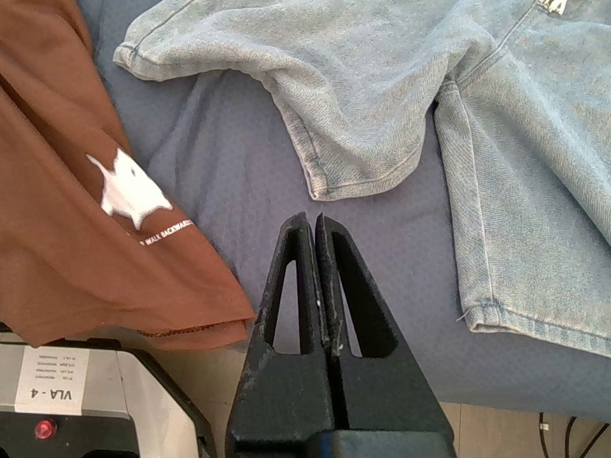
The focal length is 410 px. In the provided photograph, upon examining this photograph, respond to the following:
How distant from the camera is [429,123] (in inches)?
15.07

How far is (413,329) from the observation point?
36.1 cm

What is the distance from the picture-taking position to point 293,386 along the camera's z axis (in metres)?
0.072

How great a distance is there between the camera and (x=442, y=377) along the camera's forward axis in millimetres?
375

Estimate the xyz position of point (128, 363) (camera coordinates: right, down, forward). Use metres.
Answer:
(-0.287, 0.218, 0.644)

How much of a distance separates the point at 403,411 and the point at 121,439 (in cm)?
67.5

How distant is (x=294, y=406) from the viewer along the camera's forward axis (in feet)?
0.225

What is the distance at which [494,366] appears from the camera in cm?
37.3

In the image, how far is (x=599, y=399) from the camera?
391 mm

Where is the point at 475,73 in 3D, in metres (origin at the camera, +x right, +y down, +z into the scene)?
(0.146, -0.135, 0.364)

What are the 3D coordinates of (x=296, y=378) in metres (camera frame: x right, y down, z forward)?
(-0.002, 0.027, 0.074)

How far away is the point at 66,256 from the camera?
31.0 cm

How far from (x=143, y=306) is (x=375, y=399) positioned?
286 mm

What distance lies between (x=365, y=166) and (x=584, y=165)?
19.5 centimetres

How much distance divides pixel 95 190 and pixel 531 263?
37.4 cm

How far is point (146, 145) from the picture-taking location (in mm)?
356

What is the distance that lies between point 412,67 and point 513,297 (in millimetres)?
212

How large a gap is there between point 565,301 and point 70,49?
47.6cm
